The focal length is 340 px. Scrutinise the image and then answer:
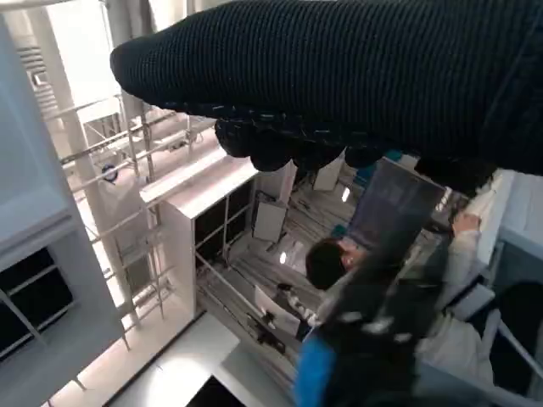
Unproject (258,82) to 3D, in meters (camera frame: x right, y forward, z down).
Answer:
(-0.002, 0.065, -0.023)

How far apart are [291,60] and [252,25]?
0.010 metres

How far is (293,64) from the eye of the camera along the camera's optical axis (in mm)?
61

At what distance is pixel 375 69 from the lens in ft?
0.185

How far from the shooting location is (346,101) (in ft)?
0.198

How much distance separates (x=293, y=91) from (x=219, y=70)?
0.053 feet

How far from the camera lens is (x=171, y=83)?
0.074 m

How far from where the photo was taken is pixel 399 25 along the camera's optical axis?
0.054m

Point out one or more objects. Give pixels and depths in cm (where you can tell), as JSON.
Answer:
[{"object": "seated person", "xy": [327, 264]}, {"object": "glove", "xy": [356, 76], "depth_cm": 5.8}]

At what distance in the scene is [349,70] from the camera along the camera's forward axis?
0.058 meters

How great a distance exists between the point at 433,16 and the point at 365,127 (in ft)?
0.064

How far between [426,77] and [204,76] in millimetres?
42

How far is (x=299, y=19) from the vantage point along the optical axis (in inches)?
2.36

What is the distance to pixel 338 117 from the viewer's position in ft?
0.205

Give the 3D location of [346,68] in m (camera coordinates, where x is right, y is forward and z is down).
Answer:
(0.013, 0.058, -0.023)
